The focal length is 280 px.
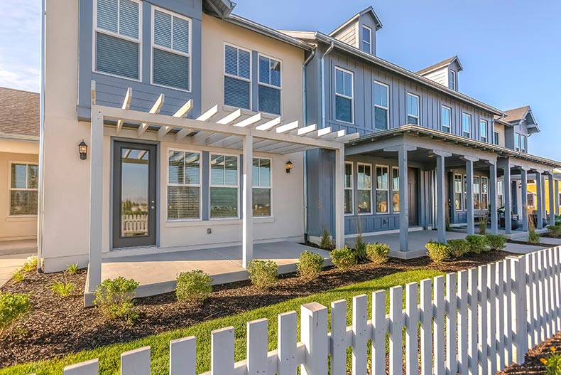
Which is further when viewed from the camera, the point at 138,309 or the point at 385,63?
the point at 385,63

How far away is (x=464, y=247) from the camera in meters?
7.01

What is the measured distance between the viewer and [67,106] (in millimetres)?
5758

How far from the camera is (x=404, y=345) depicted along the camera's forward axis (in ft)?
10.1

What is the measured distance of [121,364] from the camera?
106 centimetres

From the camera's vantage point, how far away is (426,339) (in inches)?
78.1

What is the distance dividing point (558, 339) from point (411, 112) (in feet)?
32.4

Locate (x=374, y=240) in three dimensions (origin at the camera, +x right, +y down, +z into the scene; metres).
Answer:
(3.07, 1.74, 9.01)

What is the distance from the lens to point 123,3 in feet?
20.2

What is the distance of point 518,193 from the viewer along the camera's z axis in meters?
18.6

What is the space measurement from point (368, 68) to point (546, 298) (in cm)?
895

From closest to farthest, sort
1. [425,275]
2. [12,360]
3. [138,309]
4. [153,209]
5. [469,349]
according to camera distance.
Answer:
[469,349] → [12,360] → [138,309] → [425,275] → [153,209]

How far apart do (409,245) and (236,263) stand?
17.3 ft

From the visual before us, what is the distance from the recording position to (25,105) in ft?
34.7

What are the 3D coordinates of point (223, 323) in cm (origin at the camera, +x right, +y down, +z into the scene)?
(-72, 170, 347)

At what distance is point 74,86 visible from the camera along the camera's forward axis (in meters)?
5.82

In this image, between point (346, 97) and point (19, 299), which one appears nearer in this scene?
point (19, 299)

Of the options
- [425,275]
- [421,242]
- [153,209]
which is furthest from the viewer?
[421,242]

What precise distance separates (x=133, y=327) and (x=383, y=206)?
31.1 feet

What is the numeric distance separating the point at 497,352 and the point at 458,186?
13.4 metres

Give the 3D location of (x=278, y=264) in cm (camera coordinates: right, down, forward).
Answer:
(-4, 161, 582)

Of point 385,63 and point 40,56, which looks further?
point 385,63

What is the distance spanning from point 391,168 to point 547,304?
8486mm
